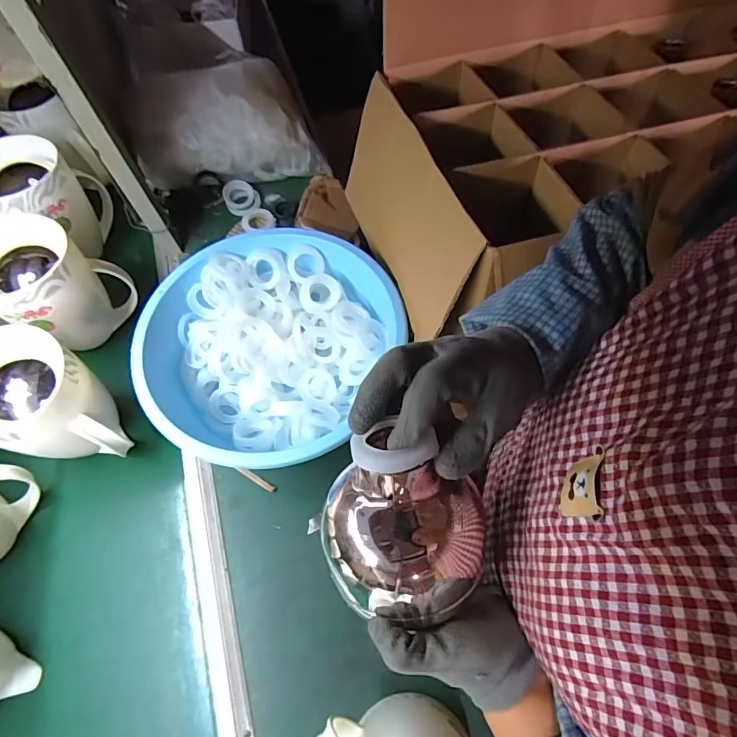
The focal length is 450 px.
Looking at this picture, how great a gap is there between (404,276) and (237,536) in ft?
1.54

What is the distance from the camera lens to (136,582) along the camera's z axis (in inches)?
24.93

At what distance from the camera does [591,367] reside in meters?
0.32

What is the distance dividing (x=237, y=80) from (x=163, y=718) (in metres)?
1.03

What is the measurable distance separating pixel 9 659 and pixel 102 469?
0.26 meters

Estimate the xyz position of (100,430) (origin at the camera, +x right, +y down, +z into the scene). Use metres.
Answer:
(-0.362, 0.087, 0.624)

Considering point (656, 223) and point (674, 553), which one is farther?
point (656, 223)

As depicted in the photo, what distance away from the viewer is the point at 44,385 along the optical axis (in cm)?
59.3

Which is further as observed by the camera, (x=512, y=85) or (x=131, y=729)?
(x=512, y=85)

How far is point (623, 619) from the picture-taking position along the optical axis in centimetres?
22.4

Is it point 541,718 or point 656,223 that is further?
point 656,223

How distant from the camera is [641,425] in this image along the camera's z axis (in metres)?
0.25

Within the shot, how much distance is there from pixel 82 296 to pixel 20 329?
0.12 metres

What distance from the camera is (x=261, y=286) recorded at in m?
0.73

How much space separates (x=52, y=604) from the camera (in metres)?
0.63

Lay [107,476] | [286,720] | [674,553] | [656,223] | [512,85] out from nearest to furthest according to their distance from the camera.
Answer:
[674,553] → [656,223] → [286,720] → [107,476] → [512,85]

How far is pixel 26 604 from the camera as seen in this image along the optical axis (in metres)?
0.63

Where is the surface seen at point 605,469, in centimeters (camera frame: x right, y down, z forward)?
(13.9, 6.0, 25.6)

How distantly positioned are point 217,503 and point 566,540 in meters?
0.53

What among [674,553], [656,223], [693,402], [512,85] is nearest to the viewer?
[674,553]

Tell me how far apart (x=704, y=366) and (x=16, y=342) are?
74.0 cm

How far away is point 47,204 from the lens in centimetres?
75.5

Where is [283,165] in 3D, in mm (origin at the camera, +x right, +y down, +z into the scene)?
(-170, -412, 964)
